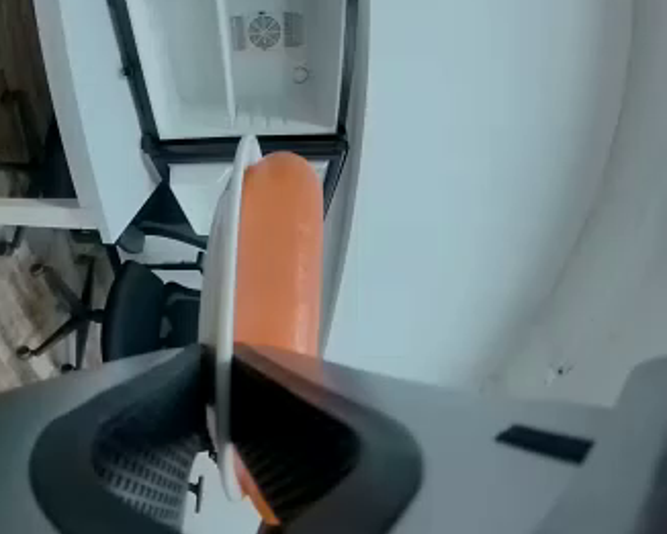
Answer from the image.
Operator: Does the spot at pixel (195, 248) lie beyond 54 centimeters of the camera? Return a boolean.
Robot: True
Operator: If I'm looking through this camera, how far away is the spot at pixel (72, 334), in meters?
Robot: 1.284 meters.
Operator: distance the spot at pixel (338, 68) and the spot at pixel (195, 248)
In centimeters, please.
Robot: 102.0 centimeters.
